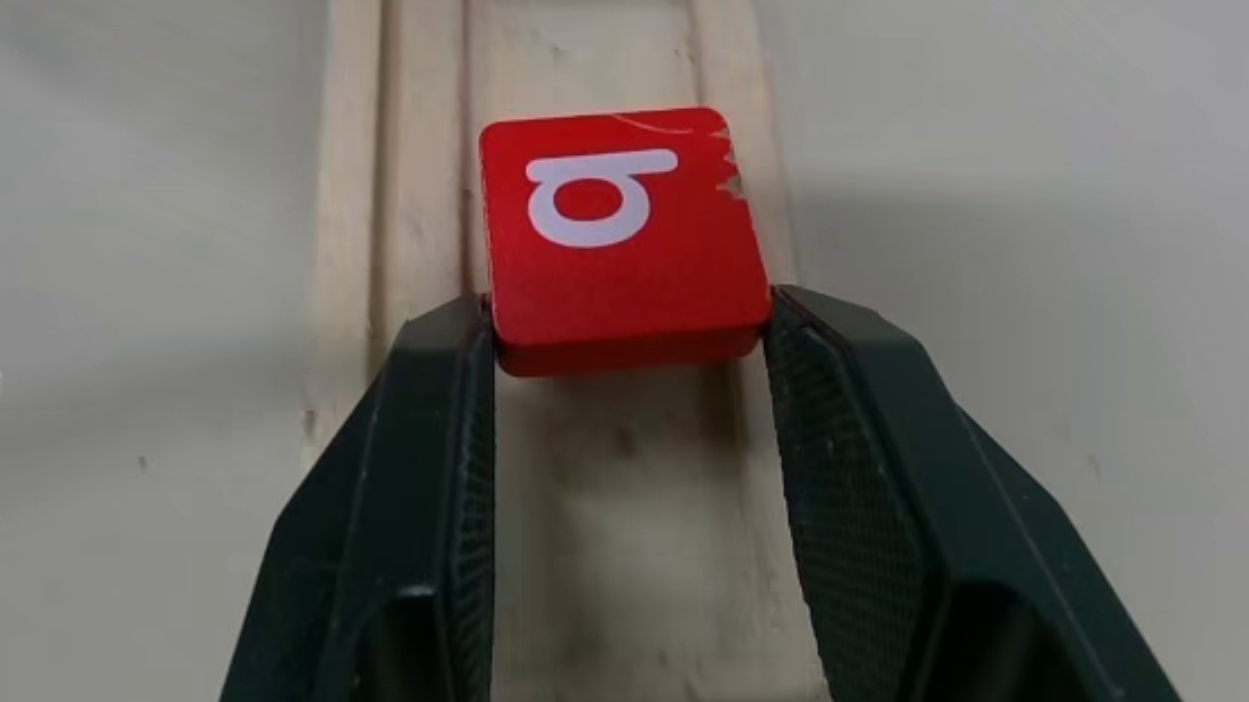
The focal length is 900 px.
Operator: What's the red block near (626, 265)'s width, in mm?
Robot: 29 mm
